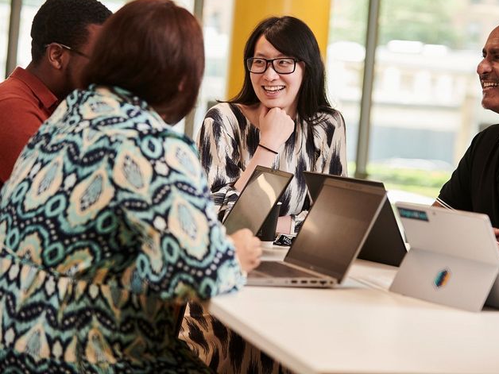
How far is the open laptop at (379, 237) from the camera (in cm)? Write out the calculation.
Endpoints: (322, 174), (398, 266)
Real size ≈ 35.8 cm
Size in the image = √((398 - 322)² + (266 - 174)²) = 119 px
Focal length ≈ 840 px
Distance from the camera = focal length · real size / size in the image = 840 · 35.8 / 119 = 252.7 cm
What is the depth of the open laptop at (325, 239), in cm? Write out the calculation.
Endpoints: (247, 284), (385, 191)
Real size ≈ 43.4 cm
Size in the image = √((385 - 247)² + (284 - 191)²) = 166 px
Distance from the camera = focal length · real size / size in the image = 840 · 43.4 / 166 = 219.6 cm
